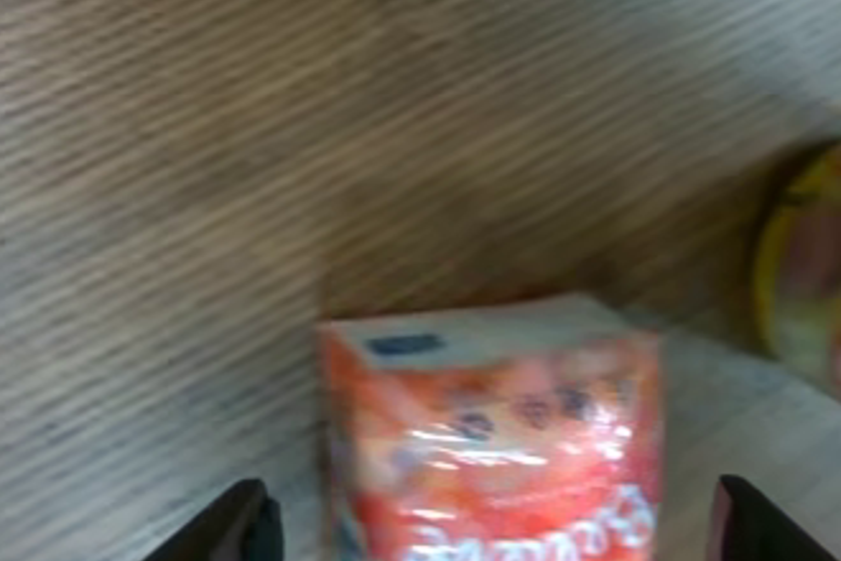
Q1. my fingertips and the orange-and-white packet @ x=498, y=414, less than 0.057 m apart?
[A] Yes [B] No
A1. A

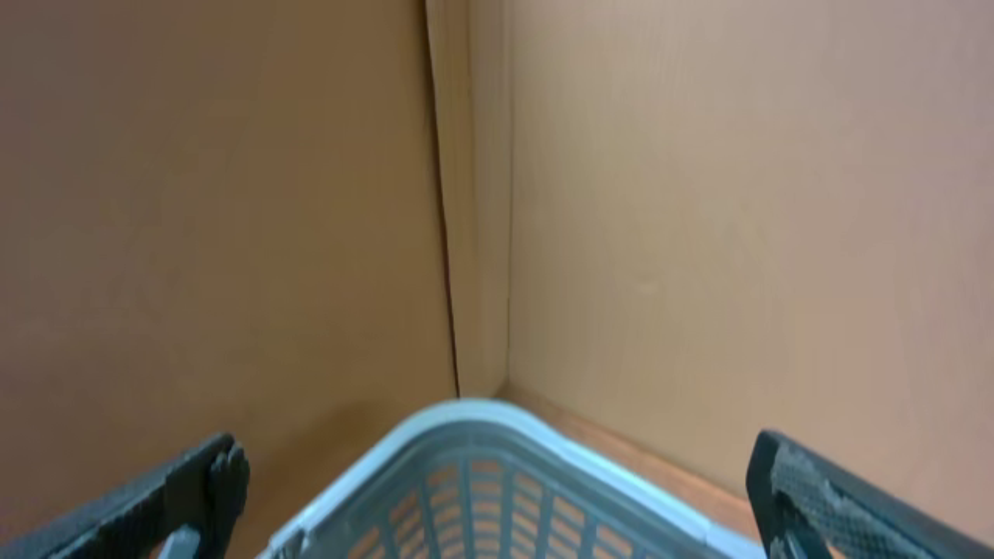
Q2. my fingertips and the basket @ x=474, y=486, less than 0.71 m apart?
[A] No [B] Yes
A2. B

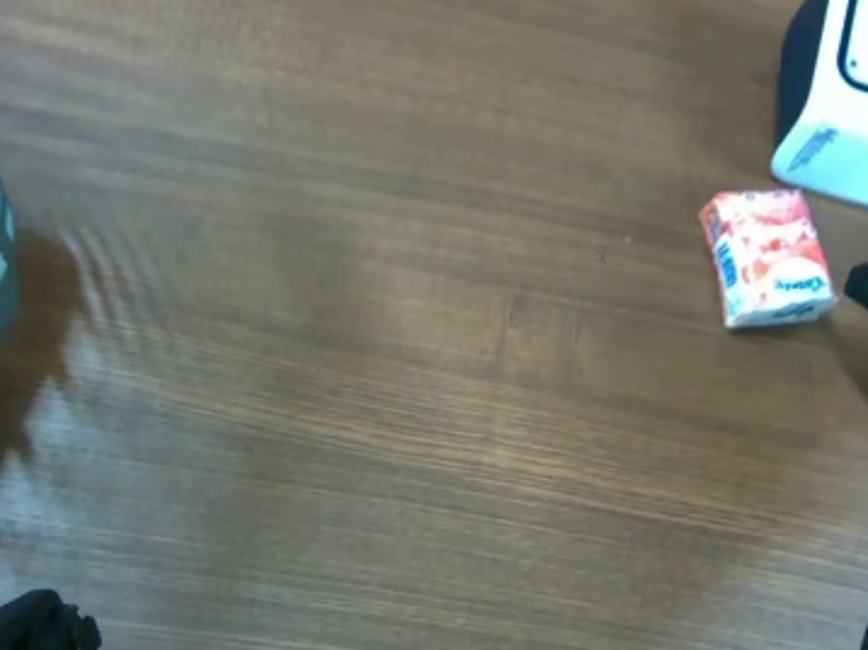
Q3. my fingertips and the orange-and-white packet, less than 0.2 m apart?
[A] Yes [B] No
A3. B

